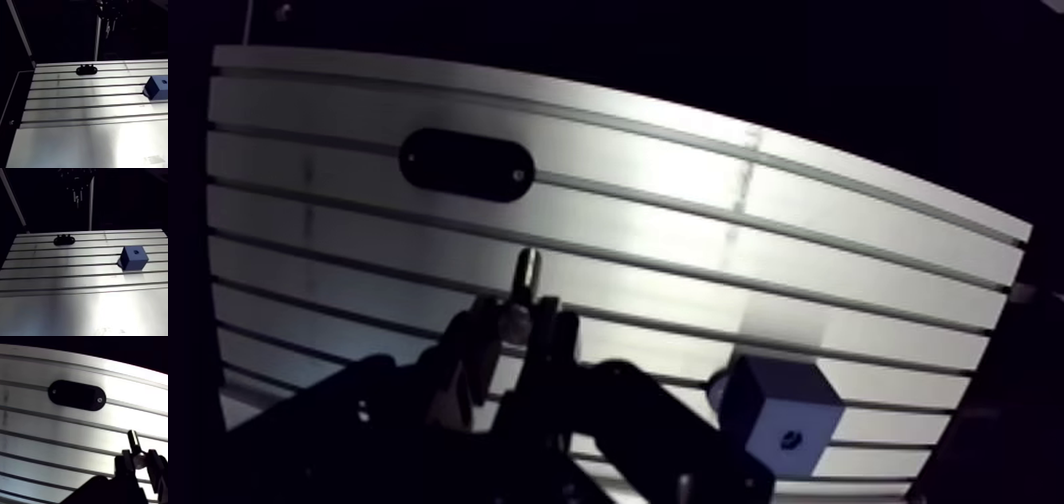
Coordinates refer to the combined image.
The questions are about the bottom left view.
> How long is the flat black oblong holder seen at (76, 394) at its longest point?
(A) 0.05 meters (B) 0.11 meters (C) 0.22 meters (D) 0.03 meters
(B) 0.11 meters
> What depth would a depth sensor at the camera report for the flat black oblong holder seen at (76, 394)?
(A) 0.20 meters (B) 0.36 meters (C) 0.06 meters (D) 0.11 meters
(B) 0.36 meters
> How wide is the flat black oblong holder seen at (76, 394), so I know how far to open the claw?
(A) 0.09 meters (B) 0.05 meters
(B) 0.05 meters
